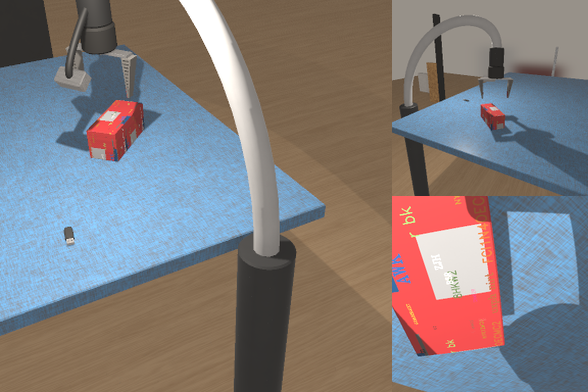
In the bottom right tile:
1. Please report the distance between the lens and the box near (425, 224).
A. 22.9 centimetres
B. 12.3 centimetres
B
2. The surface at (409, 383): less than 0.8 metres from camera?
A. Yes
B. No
A
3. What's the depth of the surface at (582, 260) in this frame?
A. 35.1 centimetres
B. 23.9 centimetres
B
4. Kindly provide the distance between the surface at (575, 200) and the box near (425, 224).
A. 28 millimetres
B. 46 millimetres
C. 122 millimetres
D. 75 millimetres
C
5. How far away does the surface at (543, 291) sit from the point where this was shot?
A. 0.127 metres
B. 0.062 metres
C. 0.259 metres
C
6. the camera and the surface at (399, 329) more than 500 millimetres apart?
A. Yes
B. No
B
